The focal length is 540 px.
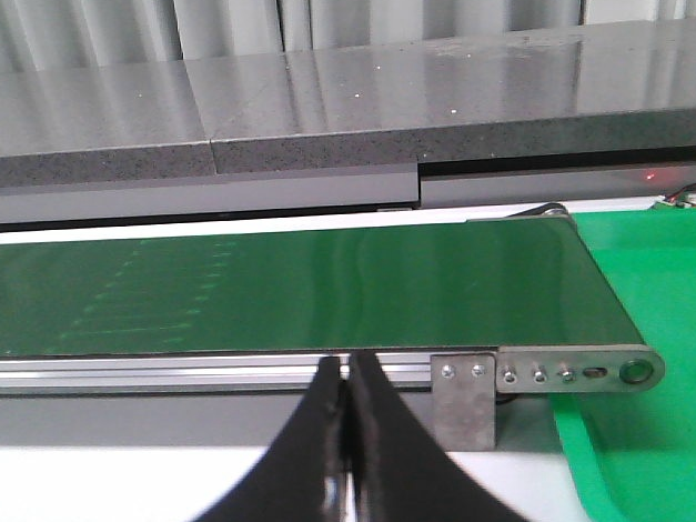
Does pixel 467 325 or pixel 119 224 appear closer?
pixel 467 325

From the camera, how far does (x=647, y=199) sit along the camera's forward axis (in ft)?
1.89

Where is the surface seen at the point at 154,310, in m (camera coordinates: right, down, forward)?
(-0.126, 0.032, 0.359)

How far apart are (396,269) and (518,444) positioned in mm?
131

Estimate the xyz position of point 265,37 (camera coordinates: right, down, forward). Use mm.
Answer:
(-175, -477, 1154)

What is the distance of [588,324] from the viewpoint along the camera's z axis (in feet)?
0.97

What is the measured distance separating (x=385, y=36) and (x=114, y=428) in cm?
101.2

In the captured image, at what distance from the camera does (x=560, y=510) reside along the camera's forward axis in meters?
0.28

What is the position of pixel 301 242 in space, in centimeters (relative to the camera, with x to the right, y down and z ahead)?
(-3.6, -1.4, 42.0)

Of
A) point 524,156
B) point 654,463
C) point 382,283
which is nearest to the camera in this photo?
point 654,463

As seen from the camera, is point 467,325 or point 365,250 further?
point 365,250

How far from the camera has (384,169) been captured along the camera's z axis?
59.9cm

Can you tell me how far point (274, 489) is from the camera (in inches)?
2.74

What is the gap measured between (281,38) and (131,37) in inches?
13.12

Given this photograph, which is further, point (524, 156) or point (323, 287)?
point (524, 156)

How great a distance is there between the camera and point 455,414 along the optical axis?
30.7cm

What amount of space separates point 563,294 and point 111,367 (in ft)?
0.88

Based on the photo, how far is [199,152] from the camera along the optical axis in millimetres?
601

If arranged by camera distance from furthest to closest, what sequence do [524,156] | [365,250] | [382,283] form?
[524,156], [365,250], [382,283]

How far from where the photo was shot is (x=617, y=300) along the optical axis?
0.32 meters

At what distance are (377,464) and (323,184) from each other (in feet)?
1.82

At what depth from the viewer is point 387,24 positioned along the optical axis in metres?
1.15

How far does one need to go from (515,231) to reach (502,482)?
0.18 m
